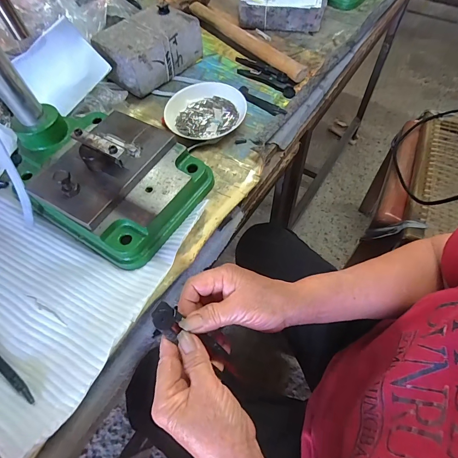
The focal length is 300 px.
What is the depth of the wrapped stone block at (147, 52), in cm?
49.7
